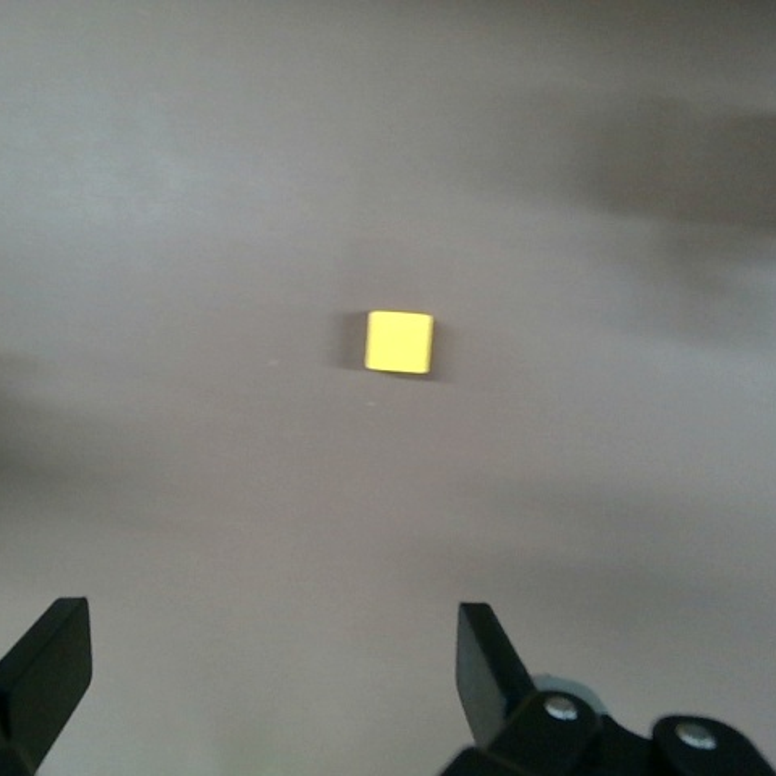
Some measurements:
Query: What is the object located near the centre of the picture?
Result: A yellow block.
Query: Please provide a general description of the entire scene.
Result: A small yellow block rests on a plain, greyish surface, casting faint shadows beside it. Several broader, soft shadows fall across the surface. Parts of a black gripper are visible at the bottom left and bottom right of the picture.
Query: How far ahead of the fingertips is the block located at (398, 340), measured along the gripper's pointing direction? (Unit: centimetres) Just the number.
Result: 38
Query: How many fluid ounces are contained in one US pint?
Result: 16 US fluid ounces.
